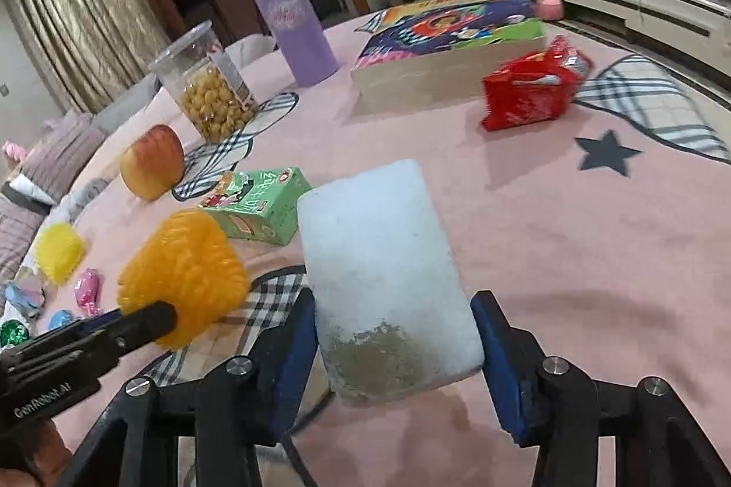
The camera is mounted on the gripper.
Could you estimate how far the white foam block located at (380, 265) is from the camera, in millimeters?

107 millimeters

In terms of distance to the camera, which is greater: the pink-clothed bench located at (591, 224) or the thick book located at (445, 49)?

The thick book

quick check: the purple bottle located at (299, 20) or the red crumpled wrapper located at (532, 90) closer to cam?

The red crumpled wrapper

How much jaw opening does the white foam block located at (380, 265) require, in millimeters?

45 millimeters

